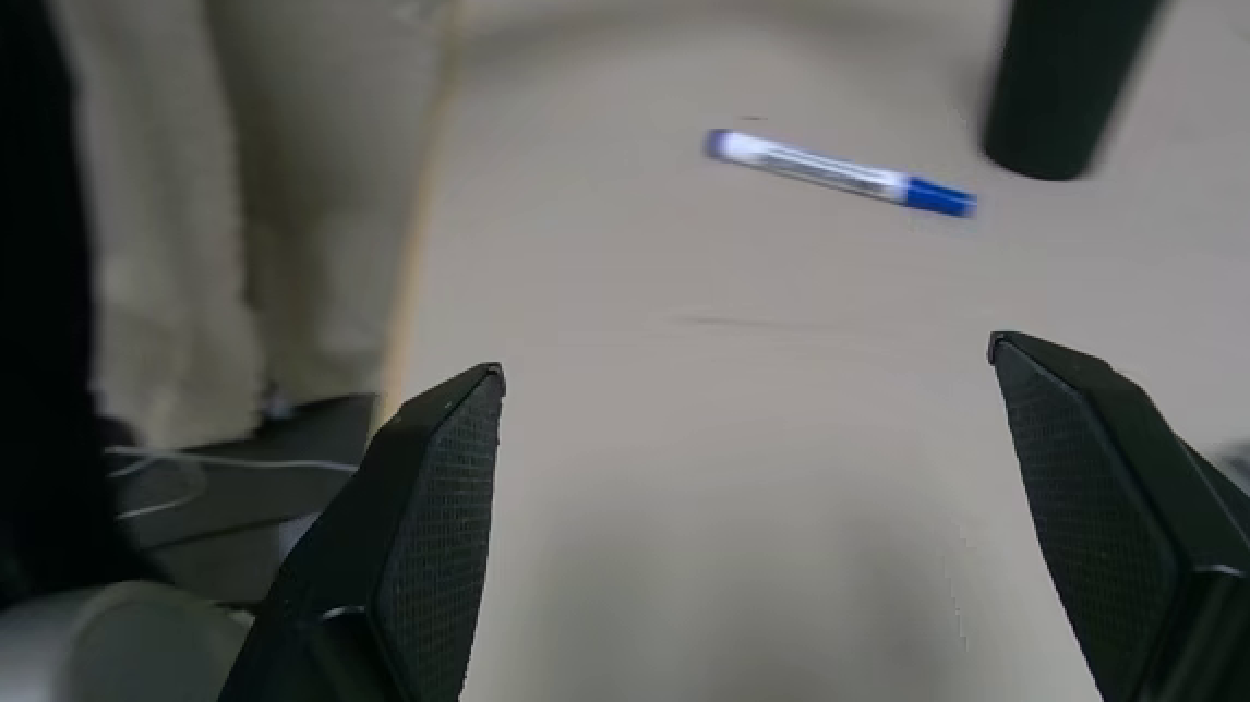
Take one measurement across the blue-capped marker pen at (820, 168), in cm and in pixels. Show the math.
Real size ~ 12.1 cm
Edges: (708, 140), (973, 206)
Size in the image = sqrt((973 - 708)**2 + (206 - 140)**2) = 273 px
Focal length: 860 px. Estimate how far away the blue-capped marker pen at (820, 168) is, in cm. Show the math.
Distance = focal length * real size / size in the image = 860 * 12.1 / 273 = 38.1 cm
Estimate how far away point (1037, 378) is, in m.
0.113
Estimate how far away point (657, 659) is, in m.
0.200
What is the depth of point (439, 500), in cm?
10.1
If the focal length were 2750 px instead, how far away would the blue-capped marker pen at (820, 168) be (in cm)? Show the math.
Distance = focal length * real size / size in the image = 2750 * 12.1 / 273 = 121.9 cm
